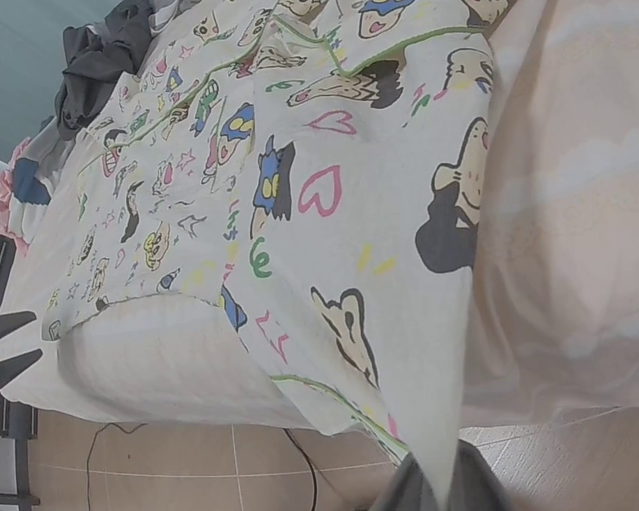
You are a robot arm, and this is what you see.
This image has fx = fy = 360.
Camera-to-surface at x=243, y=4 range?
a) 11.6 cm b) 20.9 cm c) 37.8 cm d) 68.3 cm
c
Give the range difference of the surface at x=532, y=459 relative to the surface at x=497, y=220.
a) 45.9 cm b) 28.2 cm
b
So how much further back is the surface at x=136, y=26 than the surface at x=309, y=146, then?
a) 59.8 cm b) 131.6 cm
a
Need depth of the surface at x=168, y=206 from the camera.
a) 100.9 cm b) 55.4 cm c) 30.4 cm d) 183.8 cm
c
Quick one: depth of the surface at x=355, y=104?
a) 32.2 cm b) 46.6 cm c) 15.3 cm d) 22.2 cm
c
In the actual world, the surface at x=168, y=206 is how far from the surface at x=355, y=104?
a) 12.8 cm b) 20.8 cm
b
